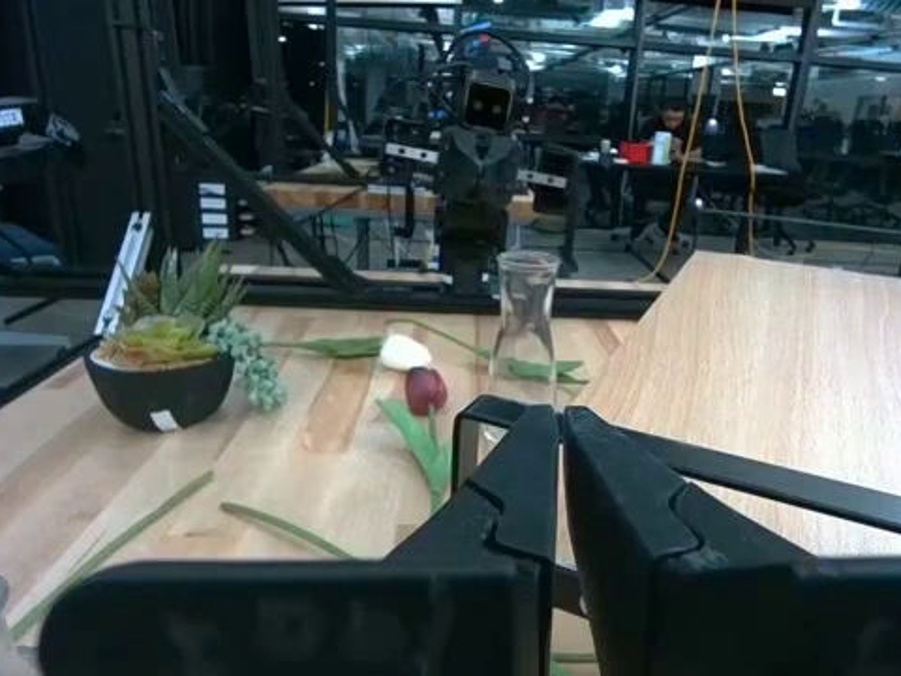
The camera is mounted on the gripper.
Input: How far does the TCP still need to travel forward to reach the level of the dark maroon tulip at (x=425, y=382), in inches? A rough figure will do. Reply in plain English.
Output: Counting only the direction the gripper points, the dark maroon tulip at (x=425, y=382) is ahead of the jaw tips by 15 in.
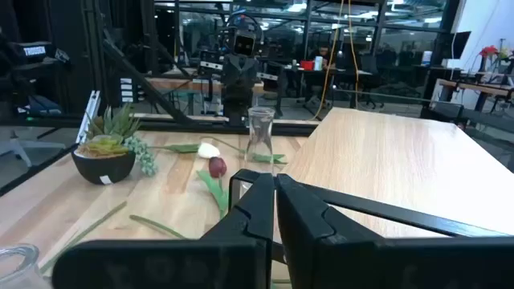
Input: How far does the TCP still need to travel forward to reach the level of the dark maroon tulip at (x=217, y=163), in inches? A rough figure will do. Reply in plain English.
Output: Counting only the direction the gripper points, the dark maroon tulip at (x=217, y=163) is ahead of the jaw tips by 15 in.
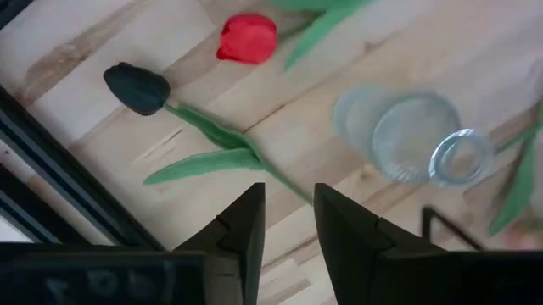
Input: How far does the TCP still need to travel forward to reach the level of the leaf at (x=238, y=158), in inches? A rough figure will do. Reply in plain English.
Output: Counting only the direction the gripper points, the leaf at (x=238, y=158) is ahead of the jaw tips by 5 in.
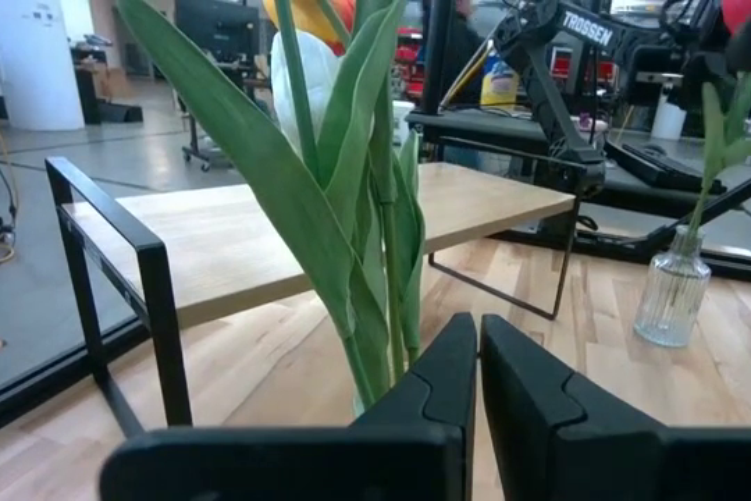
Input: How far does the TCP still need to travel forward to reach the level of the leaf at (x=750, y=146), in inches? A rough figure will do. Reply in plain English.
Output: Counting only the direction the gripper points, the leaf at (x=750, y=146) is ahead of the jaw tips by 13 in.
